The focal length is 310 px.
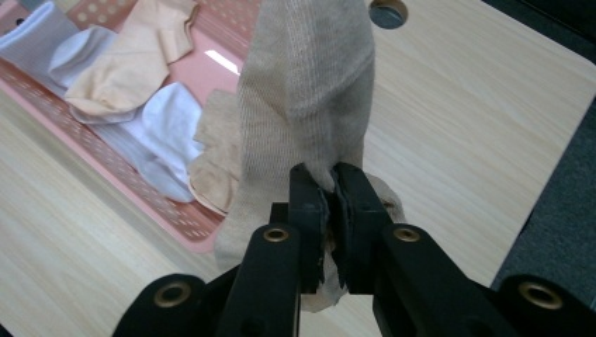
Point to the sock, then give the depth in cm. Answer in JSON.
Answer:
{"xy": [305, 90], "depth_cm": 8.5}

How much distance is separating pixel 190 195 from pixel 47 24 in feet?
0.71

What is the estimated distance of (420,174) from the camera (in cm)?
32.5

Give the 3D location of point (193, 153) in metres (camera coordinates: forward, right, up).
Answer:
(0.315, -0.107, 0.015)

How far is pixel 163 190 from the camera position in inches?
11.74

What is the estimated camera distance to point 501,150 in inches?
13.07

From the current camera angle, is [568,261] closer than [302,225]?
No

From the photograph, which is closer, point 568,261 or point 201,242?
point 201,242

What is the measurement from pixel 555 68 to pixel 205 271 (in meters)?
0.45

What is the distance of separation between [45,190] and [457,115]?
452 millimetres

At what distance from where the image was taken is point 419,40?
364mm

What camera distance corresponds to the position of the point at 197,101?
33.9 centimetres

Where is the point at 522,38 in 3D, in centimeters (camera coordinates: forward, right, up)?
(36.3, 26.9, 15.6)

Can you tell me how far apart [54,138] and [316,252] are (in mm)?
374

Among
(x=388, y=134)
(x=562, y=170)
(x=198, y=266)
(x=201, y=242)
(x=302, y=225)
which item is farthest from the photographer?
(x=562, y=170)

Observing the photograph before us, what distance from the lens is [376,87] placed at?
13.75 inches

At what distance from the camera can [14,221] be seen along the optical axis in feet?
1.02

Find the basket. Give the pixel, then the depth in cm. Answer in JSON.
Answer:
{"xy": [141, 193], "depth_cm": 24.9}

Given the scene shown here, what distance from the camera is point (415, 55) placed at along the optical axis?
0.36m
